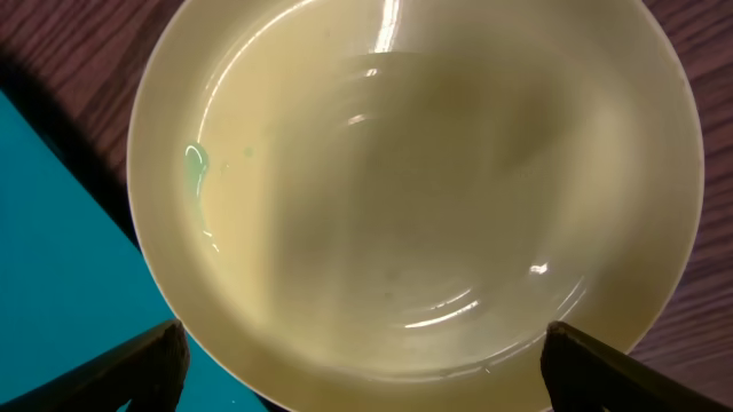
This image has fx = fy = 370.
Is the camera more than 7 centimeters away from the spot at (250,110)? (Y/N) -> Y
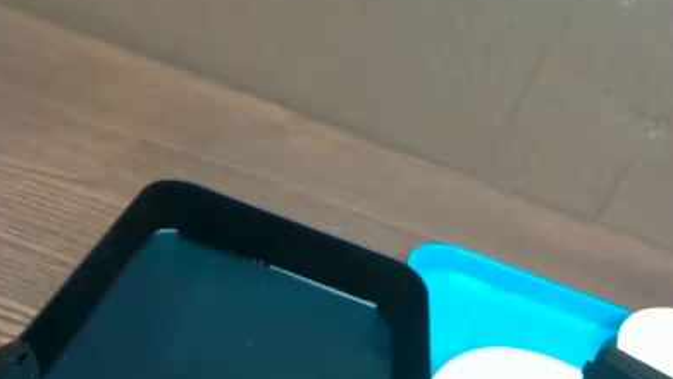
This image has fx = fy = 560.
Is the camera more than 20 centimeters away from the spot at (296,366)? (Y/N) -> Y
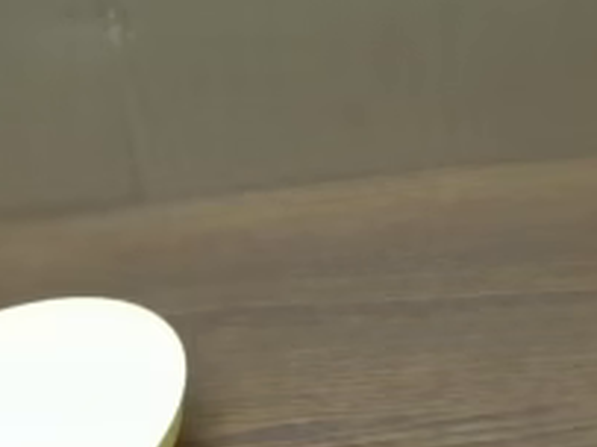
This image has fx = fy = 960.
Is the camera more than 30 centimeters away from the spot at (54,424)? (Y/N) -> Y
